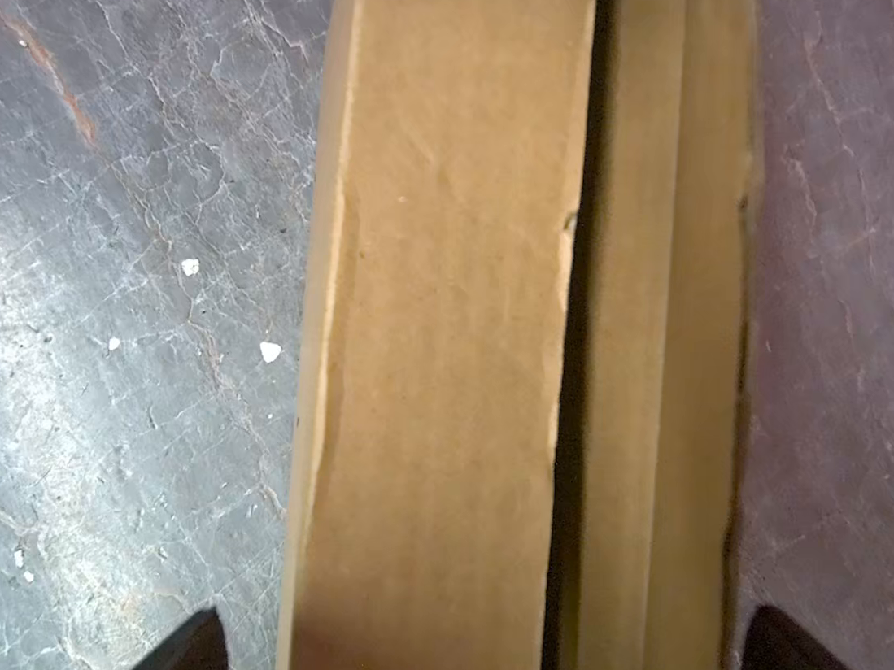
three-part fingertip move to the box seen at (450, 364):
left by 6 millimeters, up by 34 millimeters and forward by 32 millimeters
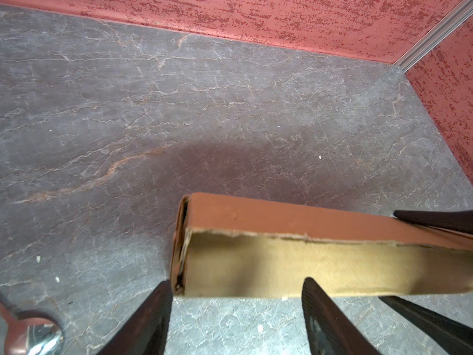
three-part fingertip move to the spoon seen at (32, 334):
left by 192 millimeters, down by 120 millimeters and forward by 41 millimeters
